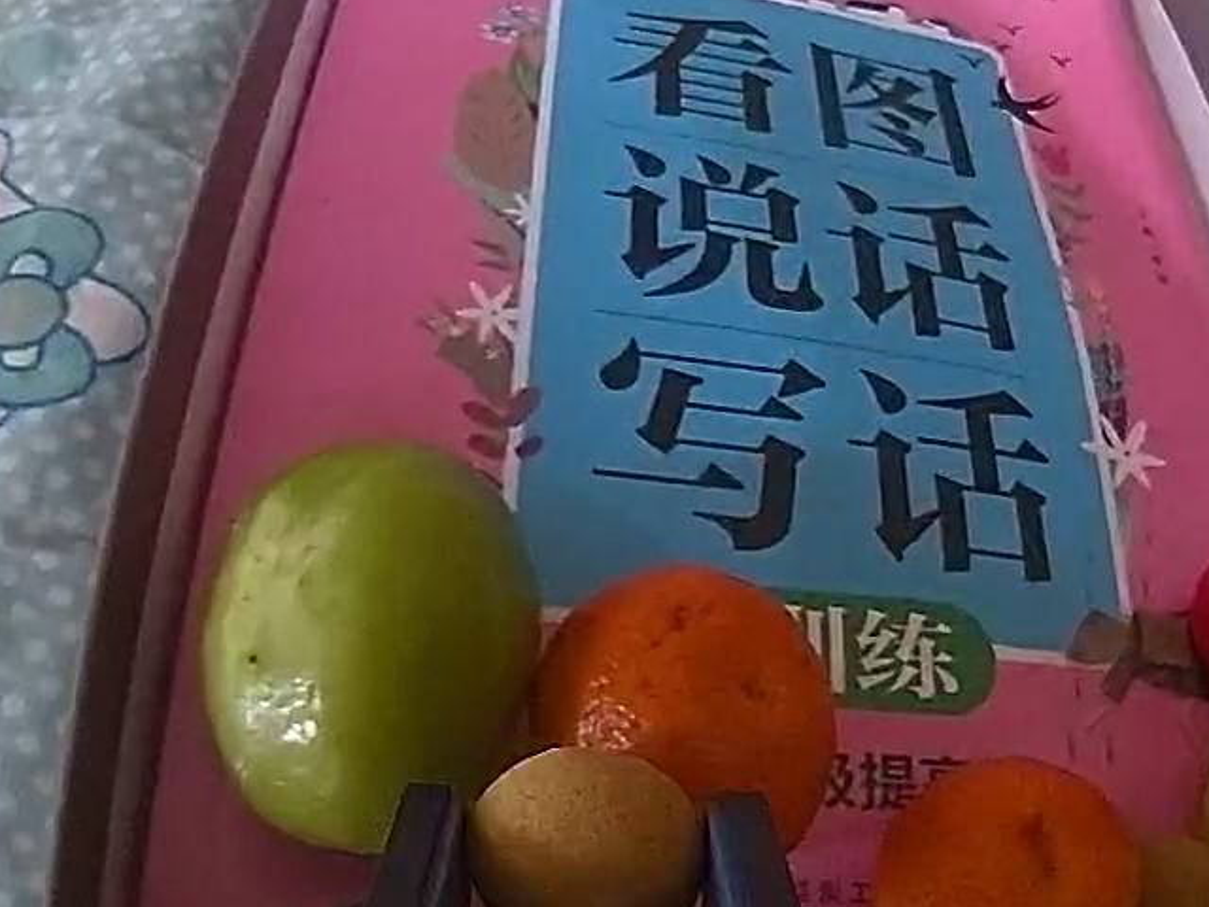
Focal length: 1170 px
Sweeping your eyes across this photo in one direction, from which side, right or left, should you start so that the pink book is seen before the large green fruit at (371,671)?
right

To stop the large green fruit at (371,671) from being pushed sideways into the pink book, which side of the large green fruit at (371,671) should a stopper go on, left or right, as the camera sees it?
right

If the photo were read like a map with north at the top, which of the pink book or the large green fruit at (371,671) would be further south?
the large green fruit

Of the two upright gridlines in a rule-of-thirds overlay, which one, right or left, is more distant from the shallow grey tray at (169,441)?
right

